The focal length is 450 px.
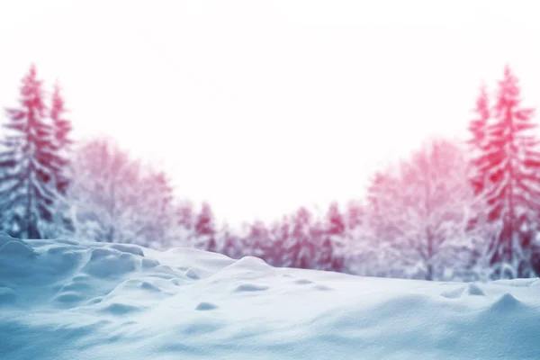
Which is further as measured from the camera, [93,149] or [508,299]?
[93,149]

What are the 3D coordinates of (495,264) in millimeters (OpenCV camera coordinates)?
(7922, 2957, 15758)

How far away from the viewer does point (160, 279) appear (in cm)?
443

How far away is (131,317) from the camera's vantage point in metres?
3.41

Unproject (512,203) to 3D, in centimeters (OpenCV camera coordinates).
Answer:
(856, 84, 1582)

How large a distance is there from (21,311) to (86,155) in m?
17.5

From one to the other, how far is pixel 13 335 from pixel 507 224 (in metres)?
16.2

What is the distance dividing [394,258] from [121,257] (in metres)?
14.7

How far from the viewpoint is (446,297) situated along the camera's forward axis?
327cm

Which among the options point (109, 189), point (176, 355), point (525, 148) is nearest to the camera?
point (176, 355)

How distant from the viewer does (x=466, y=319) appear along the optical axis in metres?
2.74

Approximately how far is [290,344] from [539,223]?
15.8 meters

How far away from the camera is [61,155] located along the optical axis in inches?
775

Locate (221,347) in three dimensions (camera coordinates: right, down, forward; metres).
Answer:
(-0.29, 1.03, 2.74)

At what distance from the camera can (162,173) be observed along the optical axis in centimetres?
2181

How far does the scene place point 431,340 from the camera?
2.60 metres

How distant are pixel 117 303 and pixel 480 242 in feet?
52.6

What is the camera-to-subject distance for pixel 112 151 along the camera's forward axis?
65.2 feet

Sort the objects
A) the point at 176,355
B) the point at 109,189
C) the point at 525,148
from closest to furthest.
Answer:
the point at 176,355 → the point at 525,148 → the point at 109,189

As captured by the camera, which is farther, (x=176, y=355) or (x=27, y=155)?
(x=27, y=155)

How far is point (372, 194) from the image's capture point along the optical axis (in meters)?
19.0

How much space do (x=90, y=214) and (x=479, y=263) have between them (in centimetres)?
1576
